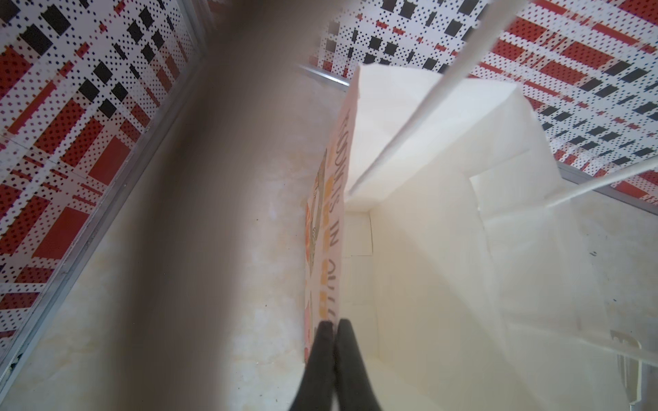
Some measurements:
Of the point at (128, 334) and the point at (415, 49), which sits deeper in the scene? the point at (415, 49)
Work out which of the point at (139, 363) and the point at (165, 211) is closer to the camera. the point at (139, 363)
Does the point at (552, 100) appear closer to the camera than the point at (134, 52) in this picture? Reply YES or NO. NO
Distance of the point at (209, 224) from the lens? about 13.5 inches
